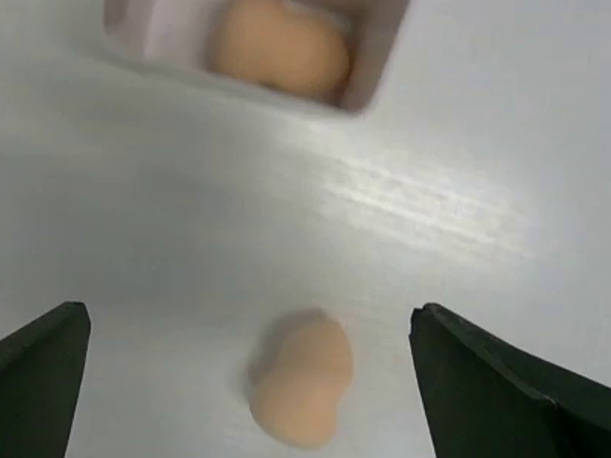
d(point column 245, row 186, point column 468, row 336) (cm): 16.9
which farther point column 201, row 95 or point column 468, row 336: point column 201, row 95
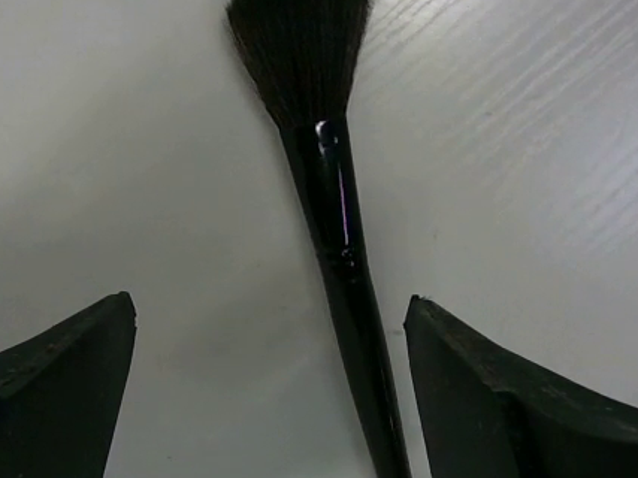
d(point column 526, row 410, point column 81, row 274) (cm): 14.1
which farther point column 224, row 96 or point column 67, row 368: point column 224, row 96
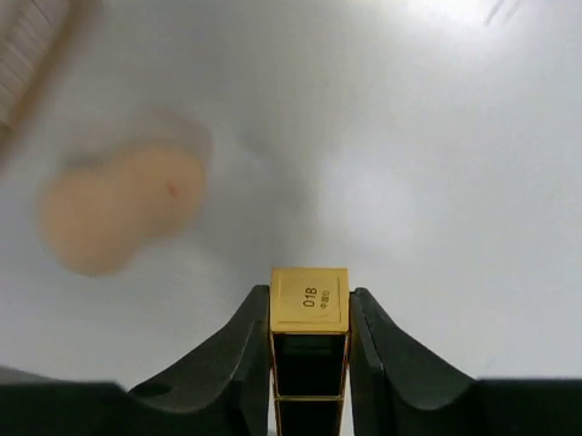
d(point column 230, row 225, point column 483, row 239) (cm): 11.1
